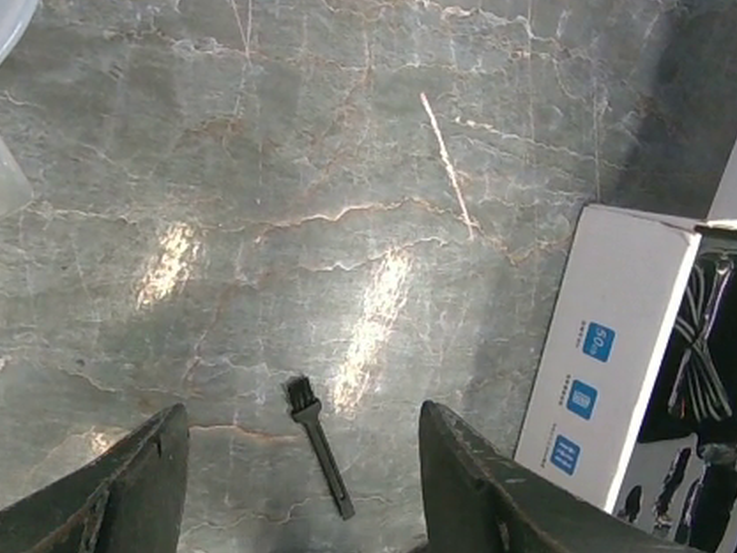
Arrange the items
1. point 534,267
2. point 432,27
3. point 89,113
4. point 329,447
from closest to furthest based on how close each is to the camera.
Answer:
point 89,113 < point 432,27 < point 329,447 < point 534,267

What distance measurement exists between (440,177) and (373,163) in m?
0.03

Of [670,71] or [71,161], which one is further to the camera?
[670,71]

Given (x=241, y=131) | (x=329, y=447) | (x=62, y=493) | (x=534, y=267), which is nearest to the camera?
(x=62, y=493)

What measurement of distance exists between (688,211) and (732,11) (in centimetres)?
9.8

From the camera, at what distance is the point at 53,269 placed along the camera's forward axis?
0.733ft

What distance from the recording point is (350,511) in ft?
1.04

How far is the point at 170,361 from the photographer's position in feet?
0.83

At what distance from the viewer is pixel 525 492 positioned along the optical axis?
9.5 centimetres

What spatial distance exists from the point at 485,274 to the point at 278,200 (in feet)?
0.36

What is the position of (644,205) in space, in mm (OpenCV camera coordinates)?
(140, -35, 369)

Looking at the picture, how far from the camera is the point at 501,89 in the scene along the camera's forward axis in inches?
11.86

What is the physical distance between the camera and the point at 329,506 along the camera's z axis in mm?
312

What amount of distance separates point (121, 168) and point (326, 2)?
0.09 metres

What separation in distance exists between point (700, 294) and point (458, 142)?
0.533ft

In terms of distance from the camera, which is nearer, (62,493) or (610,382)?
(62,493)

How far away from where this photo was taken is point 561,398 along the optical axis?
344 mm

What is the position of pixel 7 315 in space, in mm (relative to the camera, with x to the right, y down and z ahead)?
(-119, 13, 219)

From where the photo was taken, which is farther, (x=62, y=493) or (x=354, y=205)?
(x=354, y=205)

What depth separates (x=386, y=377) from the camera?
0.31 m

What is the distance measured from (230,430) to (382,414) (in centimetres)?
7.4

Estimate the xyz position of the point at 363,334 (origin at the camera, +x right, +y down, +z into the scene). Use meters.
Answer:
(-0.003, 0.025, 0.297)

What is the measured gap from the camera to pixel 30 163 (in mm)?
212
